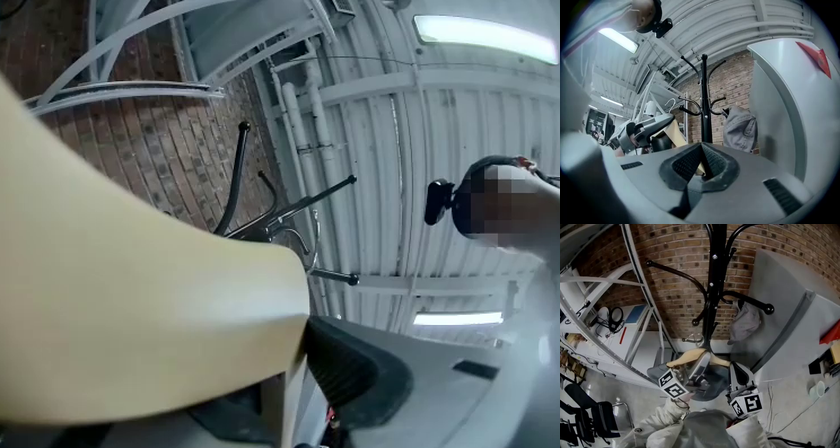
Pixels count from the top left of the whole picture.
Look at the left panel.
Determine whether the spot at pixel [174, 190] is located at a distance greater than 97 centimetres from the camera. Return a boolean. False
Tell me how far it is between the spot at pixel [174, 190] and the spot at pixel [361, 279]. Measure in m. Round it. Around 2.08 metres.
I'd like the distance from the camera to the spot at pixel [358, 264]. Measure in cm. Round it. 193 centimetres from the camera.
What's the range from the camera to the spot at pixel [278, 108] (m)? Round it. 1.32 metres, roughly.
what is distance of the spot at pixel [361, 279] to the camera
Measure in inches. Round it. 75 inches.
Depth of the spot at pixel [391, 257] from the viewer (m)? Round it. Approximately 1.69 metres.
